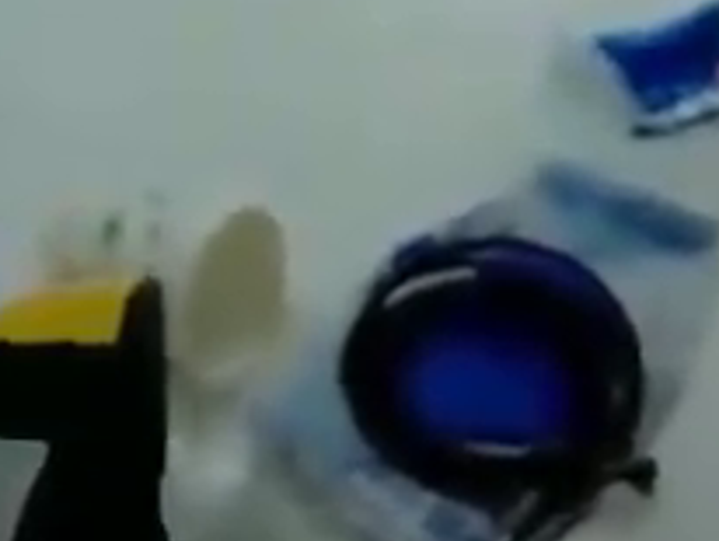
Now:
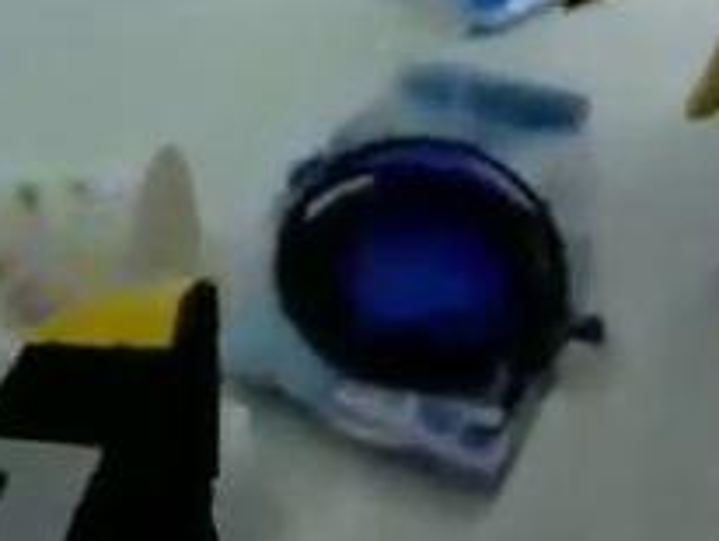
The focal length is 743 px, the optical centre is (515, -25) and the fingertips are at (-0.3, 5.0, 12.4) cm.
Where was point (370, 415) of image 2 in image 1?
[379, 506]
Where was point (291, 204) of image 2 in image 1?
[382, 283]
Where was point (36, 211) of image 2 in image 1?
[116, 238]
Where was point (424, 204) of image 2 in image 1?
[513, 310]
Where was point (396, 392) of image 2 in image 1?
[417, 490]
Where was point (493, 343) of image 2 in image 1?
[534, 464]
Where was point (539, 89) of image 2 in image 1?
[672, 207]
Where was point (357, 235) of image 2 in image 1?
[436, 328]
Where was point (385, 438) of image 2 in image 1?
[385, 532]
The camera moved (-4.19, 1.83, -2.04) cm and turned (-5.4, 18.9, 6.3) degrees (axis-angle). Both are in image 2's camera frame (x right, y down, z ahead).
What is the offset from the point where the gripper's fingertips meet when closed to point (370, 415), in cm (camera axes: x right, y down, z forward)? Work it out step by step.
In image 1: (379, 506)
Lens distortion: large, but it has little effect on this depth
With the camera's turn undone = (379, 506) rotated by (5.4, -18.9, -6.3) degrees = (180, 481)
Shift in x = 180 - 370 = -190 px
Pixels from centre = 180 - 515 = -335 px
Depth = (focal length × move right - pixels from centre × move ahead) / shift = (743 × (-4.19) - (-335) × (-2.04)) / (-190) = (-3113.17 - 683.4) / (-190) = -3796.57 / (-190) = 20.0 cm
Right of the camera ≈ -4.5 cm
Down from the camera ≈ 13.8 cm
From the fingertips = (right, down, depth) - fingertips = (-4.5, 13.8, 20.0) - (-0.3, 5.0, 12.4) = (-4.2, 8.8, 7.6) cm
Would closing now pinch that exact spot? no
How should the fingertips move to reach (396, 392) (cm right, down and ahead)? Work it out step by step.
In image 1: (417, 490)
Lens distortion: large, but it has little effect on this depth
With the camera's turn undone = (417, 490) rotated by (5.4, -18.9, -6.3) degrees = (220, 453)
Shift in x = 220 - 396 = -176 px
Pixels from centre = 220 - 515 = -295 px
Depth = (focal length × move right - pixels from centre × move ahead) / shift = (743 × (-4.19) - (-295) × (-2.04)) / (-176) = (-3113.17 - 601.8) / (-176) = -3714.97 / (-176) = 21.1 cm
Right of the camera ≈ -3.9 cm
Down from the camera ≈ 13.5 cm
From the fingertips = (right, down, depth) - fingertips = (-3.9, 13.5, 21.1) - (-0.3, 5.0, 12.4) = (-3.6, 8.5, 8.7) cm
Would closing now pinch that exact spot? no
